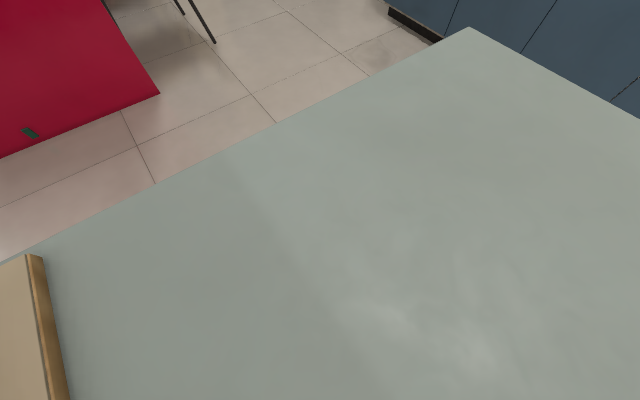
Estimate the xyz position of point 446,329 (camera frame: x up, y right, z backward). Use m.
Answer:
(-0.078, 0.076, -0.154)

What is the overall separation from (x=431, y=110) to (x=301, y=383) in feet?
0.79

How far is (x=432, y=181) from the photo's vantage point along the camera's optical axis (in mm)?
205

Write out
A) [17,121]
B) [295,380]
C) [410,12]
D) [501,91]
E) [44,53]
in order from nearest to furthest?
[295,380] < [501,91] < [44,53] < [17,121] < [410,12]

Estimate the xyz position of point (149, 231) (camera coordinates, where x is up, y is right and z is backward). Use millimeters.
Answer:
(-23, -123, -186)

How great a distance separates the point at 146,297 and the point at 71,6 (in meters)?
1.39

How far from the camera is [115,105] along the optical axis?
4.218 feet

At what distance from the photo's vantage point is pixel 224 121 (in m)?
1.27

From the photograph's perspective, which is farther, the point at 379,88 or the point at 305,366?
the point at 379,88

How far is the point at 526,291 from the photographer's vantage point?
6.46 inches

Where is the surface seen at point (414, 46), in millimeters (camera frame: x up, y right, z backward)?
(933, 575, -1561)

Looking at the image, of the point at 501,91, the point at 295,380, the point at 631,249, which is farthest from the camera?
the point at 501,91

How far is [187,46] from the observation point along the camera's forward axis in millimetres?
1579

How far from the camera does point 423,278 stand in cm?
16.8

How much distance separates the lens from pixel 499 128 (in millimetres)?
231

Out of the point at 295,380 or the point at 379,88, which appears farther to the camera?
the point at 379,88

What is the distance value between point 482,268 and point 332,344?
11.0cm

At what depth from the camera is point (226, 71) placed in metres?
1.46

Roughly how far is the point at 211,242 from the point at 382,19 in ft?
6.64

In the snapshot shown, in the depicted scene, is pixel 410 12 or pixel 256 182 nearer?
pixel 256 182

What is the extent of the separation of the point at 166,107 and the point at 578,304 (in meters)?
1.59

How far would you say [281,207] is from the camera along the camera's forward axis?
0.19 m

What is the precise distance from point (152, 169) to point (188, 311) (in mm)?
1192
